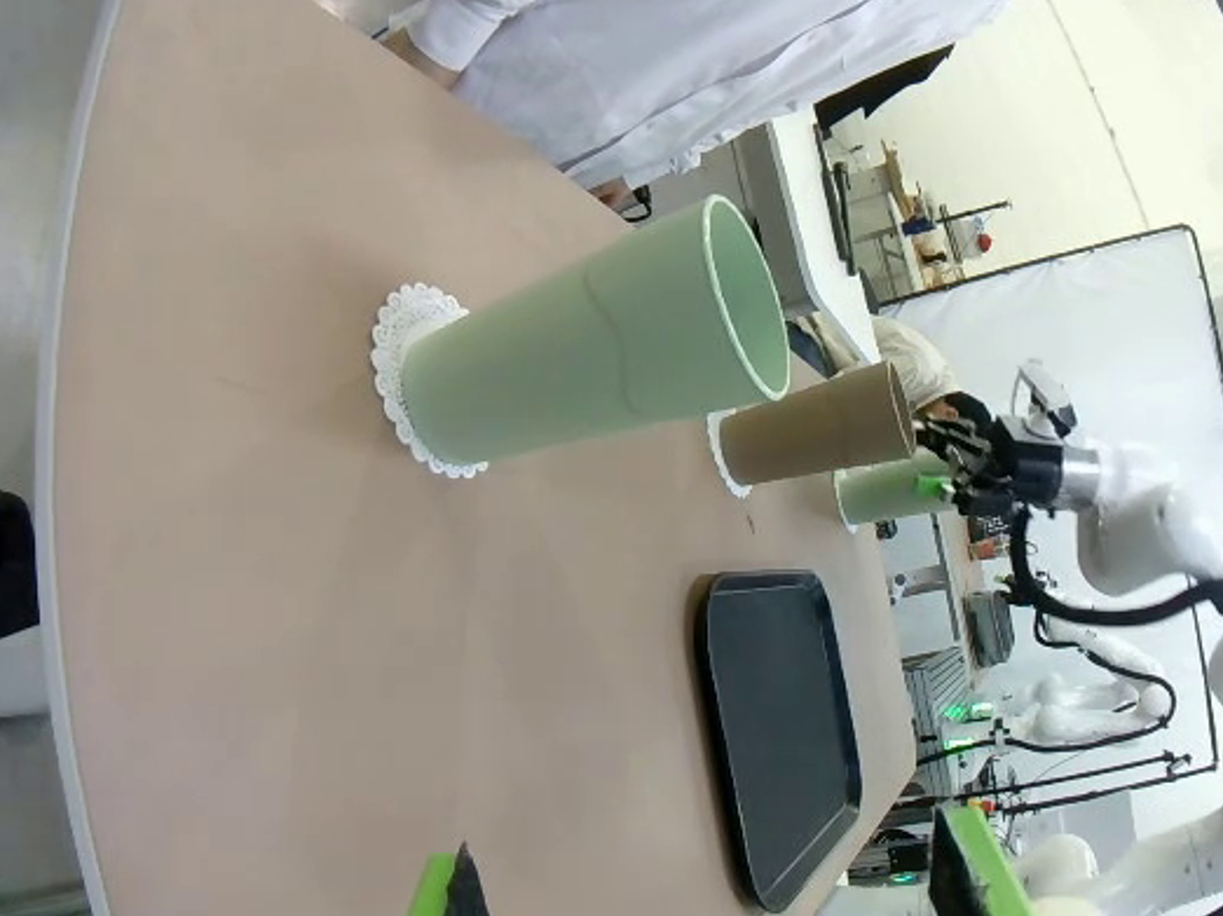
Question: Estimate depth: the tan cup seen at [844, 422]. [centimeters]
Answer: I'd estimate 68.5 cm.

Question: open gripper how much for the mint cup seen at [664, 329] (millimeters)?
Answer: 69 mm or so.

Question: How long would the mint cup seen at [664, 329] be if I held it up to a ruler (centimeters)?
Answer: Roughly 17.1 cm at its longest.

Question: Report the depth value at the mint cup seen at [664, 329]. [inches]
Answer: The depth is 12.0 in.

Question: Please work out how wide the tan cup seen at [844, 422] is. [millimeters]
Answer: 71 mm, roughly.

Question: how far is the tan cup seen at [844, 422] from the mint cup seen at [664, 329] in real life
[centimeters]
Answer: Around 39.9 cm, point to point.

